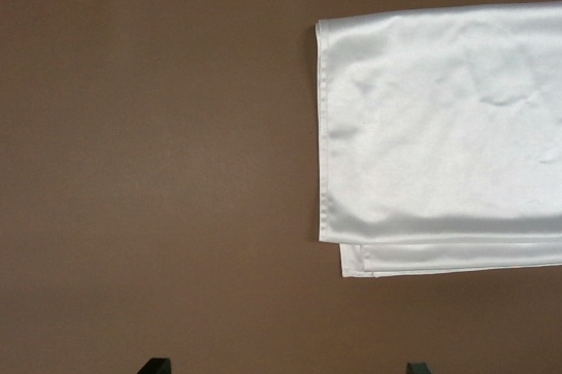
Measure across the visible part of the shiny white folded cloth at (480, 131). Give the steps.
Actual size ≈ 35.8 cm
Edge pixels: (473, 8), (489, 268)
Apparent size = √((489 - 473)² + (268 - 8)²) = 260 px
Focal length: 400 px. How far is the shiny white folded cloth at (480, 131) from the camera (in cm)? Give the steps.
Distance = focal length · actual size / apparent size = 400 · 35.8 / 260 = 55.1 cm
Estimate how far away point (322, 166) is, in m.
0.568
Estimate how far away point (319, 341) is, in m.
0.591
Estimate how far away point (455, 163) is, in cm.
56.0
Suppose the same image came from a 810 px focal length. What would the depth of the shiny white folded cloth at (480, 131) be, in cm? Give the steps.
Distance = focal length · actual size / apparent size = 810 · 35.8 / 260 = 111.5 cm
